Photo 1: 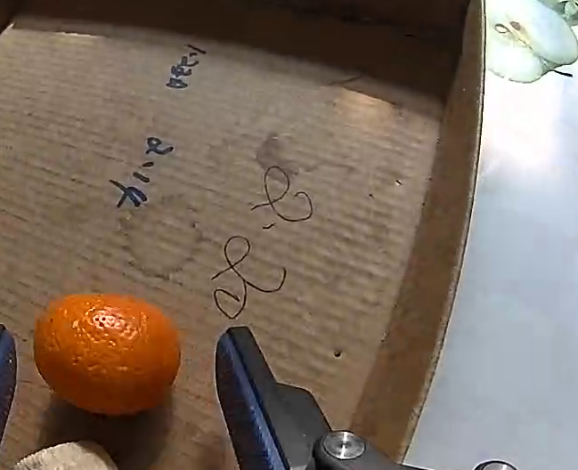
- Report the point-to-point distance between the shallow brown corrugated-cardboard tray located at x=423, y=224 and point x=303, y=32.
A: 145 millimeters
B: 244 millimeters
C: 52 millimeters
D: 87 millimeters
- D
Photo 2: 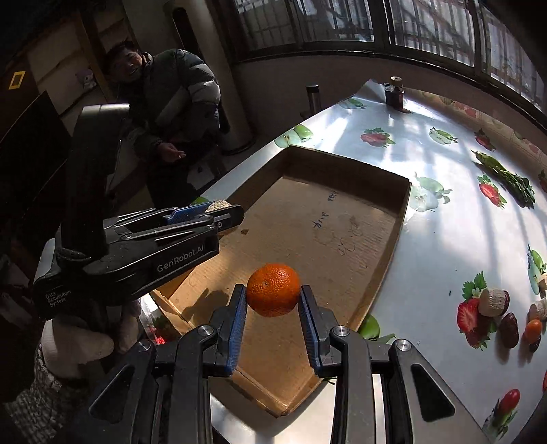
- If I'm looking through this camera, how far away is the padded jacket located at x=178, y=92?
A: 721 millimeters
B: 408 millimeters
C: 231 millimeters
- A
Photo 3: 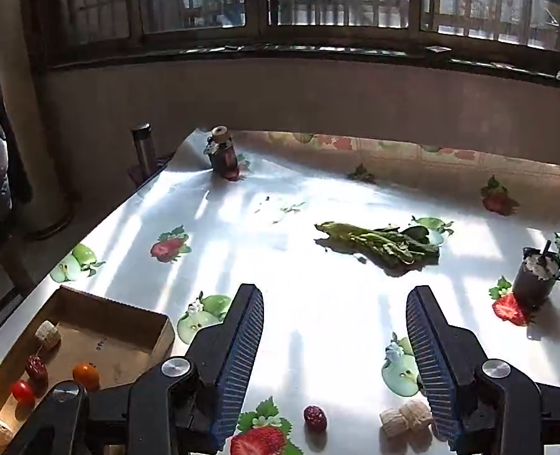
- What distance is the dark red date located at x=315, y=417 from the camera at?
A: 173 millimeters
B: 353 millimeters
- B
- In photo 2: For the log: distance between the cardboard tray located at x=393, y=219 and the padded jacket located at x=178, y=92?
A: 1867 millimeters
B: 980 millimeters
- B
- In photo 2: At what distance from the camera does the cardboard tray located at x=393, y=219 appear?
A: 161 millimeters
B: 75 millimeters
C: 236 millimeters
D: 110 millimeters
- C
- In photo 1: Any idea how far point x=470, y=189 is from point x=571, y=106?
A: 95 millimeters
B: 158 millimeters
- A
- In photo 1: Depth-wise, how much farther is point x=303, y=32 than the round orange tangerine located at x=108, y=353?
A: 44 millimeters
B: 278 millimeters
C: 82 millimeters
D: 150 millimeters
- C
